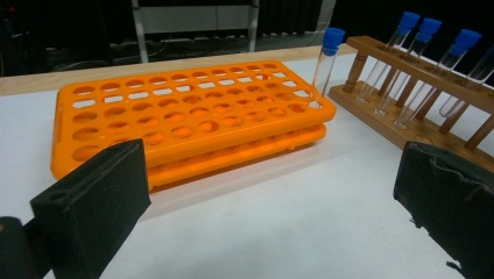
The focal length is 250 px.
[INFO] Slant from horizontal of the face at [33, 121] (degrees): 0
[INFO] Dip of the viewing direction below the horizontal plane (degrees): 40
